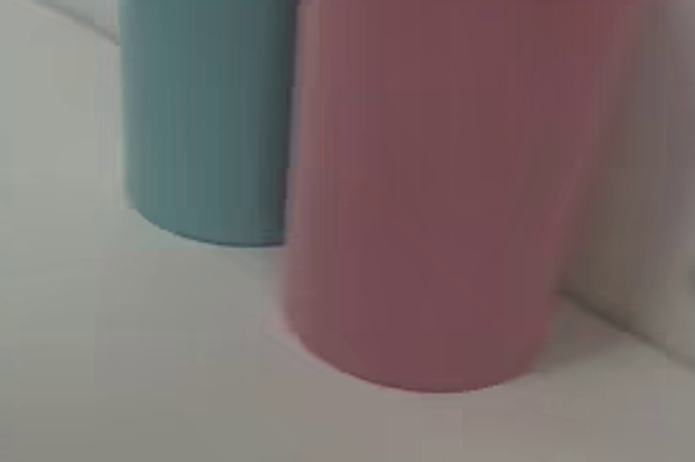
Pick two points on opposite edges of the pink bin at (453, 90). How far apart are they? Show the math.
True size ≈ 14.6 cm
Edge pixels: (294, 121), (602, 135)
Apparent size = sqrt((602 - 294)^2 + (135 - 121)^2) = 308 px
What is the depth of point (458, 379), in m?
0.52
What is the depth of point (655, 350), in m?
0.56
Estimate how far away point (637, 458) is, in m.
0.48
